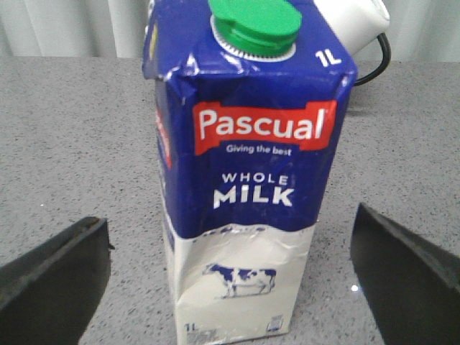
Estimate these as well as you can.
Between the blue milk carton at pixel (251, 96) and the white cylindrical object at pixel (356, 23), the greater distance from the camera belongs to the white cylindrical object.
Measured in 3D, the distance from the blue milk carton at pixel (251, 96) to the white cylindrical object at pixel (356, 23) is 11 in.
